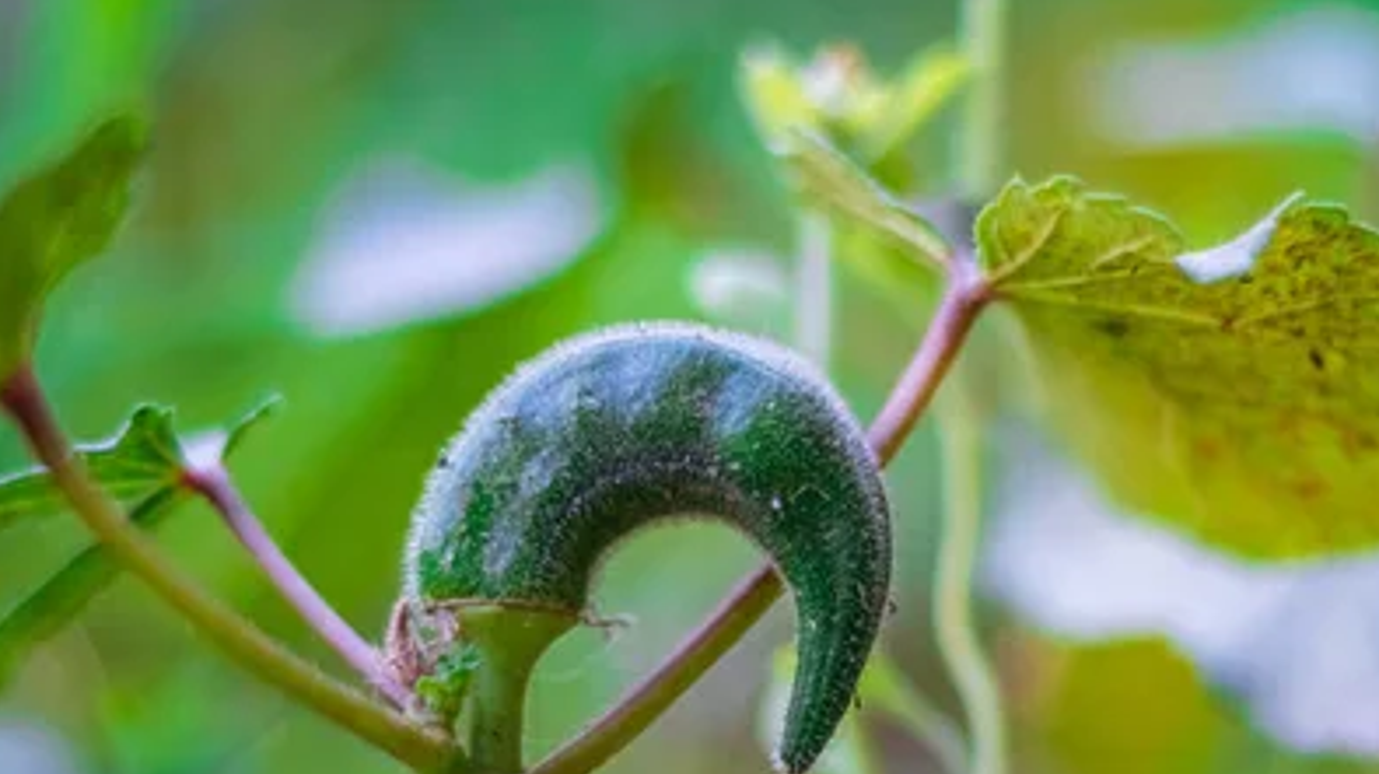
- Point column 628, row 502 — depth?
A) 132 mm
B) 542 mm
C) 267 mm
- C
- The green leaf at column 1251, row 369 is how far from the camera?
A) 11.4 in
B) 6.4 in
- A
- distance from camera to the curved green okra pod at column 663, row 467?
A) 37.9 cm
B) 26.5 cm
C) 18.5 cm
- B
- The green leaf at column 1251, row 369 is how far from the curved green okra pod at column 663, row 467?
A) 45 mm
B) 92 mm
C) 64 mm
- C
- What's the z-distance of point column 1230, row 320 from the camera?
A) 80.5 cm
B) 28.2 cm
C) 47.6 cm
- B
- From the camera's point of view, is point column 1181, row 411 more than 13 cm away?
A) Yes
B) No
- A
